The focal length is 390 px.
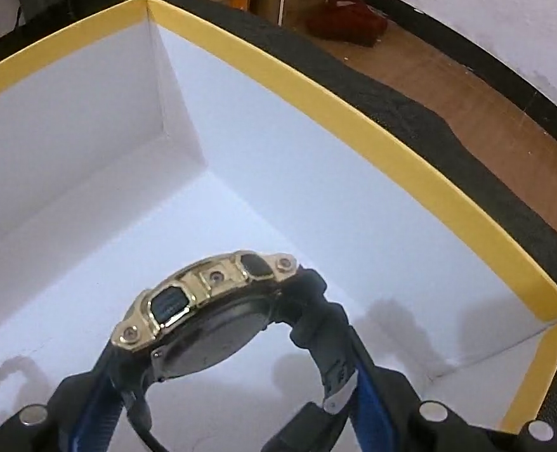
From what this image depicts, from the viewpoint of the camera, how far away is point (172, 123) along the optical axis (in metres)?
0.240

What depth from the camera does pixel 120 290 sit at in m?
0.199

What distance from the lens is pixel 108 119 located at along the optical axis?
8.31 inches

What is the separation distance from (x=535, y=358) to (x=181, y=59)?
21.2 cm

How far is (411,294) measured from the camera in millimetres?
172

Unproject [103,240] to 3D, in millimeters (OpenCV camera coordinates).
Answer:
(-102, 8, 213)

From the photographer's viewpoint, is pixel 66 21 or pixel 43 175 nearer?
pixel 43 175

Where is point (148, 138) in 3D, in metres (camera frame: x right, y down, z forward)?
(-0.086, -0.060, 0.248)

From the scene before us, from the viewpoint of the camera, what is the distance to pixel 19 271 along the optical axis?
0.193m

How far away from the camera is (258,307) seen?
101 mm

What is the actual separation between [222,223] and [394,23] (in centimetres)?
145.1

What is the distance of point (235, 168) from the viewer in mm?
222

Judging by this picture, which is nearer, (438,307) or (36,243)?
(438,307)

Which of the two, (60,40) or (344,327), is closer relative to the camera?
(344,327)

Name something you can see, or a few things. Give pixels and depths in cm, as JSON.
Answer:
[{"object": "gold-cased watch", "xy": [206, 314], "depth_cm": 9.2}]

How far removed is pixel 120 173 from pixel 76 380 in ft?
0.593

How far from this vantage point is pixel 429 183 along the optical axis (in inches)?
5.14

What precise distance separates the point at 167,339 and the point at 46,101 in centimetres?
15.3
